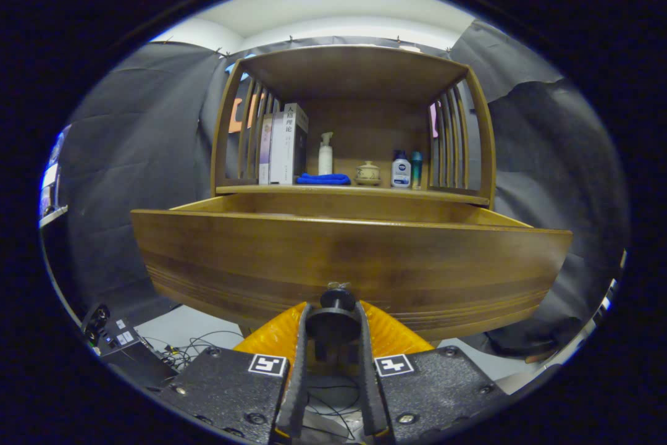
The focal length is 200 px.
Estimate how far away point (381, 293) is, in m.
0.146
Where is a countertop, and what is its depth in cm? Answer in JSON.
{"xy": [282, 189], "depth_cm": 33.5}
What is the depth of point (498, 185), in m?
0.732
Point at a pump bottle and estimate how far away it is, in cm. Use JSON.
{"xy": [325, 154], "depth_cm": 60.3}
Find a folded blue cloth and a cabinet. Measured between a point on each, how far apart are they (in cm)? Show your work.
Folded blue cloth: at (323, 179), depth ~ 52.9 cm
Cabinet: at (350, 117), depth ~ 61.2 cm
Difference across the image ~ 30.9 cm
Depth difference = 61.2 - 52.9 = 8.3 cm
Distance = sqrt(difference across the image**2 + depth difference**2) = sqrt(30.9**2 + 8.3**2) = 32.0 cm
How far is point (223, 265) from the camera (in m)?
0.147
